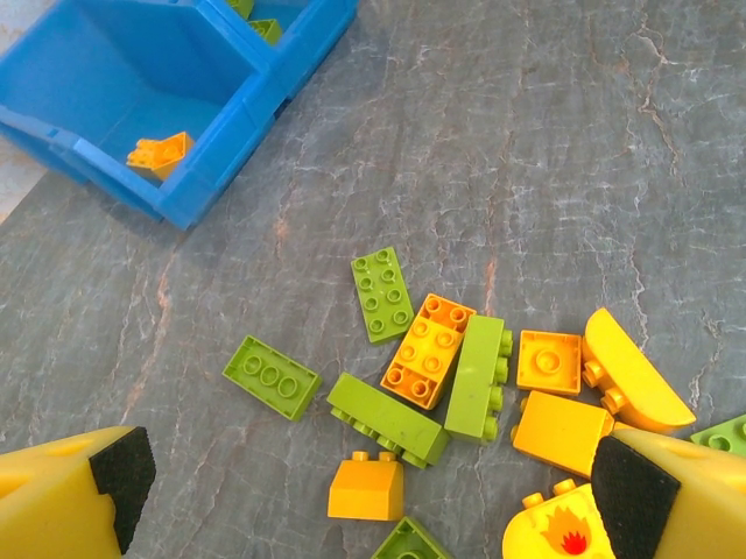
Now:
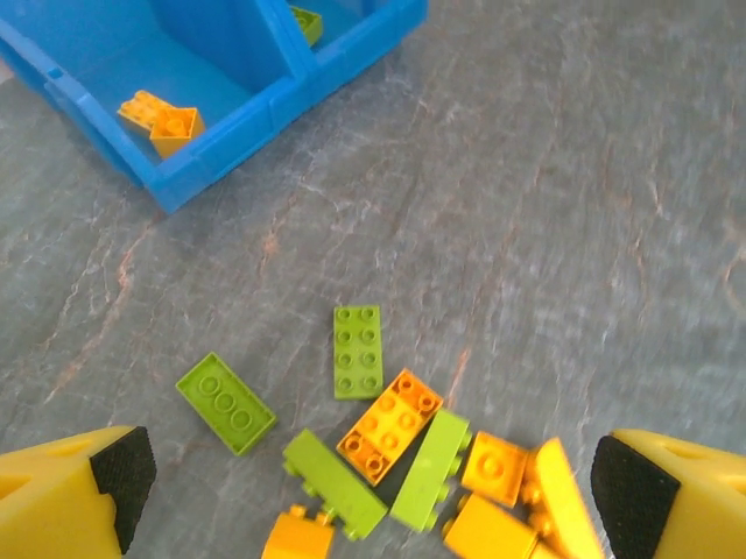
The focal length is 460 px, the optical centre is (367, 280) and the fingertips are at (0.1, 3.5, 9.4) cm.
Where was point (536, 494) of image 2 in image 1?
[597, 370]
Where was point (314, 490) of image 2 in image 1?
[366, 428]
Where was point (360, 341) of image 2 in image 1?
[382, 283]
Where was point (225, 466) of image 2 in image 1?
[285, 435]
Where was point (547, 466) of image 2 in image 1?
[598, 337]
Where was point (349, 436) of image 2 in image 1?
[390, 370]
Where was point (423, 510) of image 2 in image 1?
[478, 416]
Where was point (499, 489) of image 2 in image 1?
[560, 380]
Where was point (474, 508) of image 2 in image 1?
[537, 405]
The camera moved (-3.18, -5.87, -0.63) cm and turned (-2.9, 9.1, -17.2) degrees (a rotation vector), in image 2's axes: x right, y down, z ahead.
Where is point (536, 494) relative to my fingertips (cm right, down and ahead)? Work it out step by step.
Same point in image 1: (597, 370)
Lens distortion: small
With the camera's turn undone = (597, 370) rotated by (2.9, -9.1, 17.2) degrees = (481, 391)
Shift in y = 391 - 494 = -103 px
Pixels from centre = 391 - 280 = 111 px
Depth = (focal length · move down - pixels from centre · move ahead) / shift = (460 · (-5.87) - 111 · (-0.63)) / (-103) = (-2700.2 - (-69.93)) / (-103) = -2630.27 / (-103) = 25.5 cm
Right of the camera ≈ 9.5 cm
Down from the camera ≈ 12.0 cm
From the fingertips = (right, down, depth) - fingertips = (9.5, 12.0, 25.5) - (0.1, 3.5, 9.4) = (9.4, 8.5, 16.1) cm
Would closing now pinch that exact spot? no
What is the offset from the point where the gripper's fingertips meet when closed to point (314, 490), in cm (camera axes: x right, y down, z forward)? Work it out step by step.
Same point in image 1: (366, 428)
Lens distortion: small
With the camera's turn undone = (366, 428) rotated by (2.9, -9.1, 17.2) degrees = (253, 388)
Shift in y = 388 - 490 = -102 px
Pixels from centre = 388 - 280 = 108 px
Depth = (focal length · move down - pixels from centre · move ahead) / shift = (460 · (-5.87) - 108 · (-0.63)) / (-102) = (-2700.2 - (-68.04)) / (-102) = -2632.16 / (-102) = 25.8 cm
Right of the camera = (x - centre x) · depth / focal length = (314 - 367) · 25.8 / 460 = -3.0 cm
Down from the camera = (y - centre y) · depth / focal length = (490 - 280) · 25.8 / 460 = 11.8 cm
From the fingertips = (right, down, depth) - fingertips = (-3.0, 11.8, 25.8) - (0.1, 3.5, 9.4) = (-3.1, 8.3, 16.4) cm
Would closing now pinch that exact spot? no
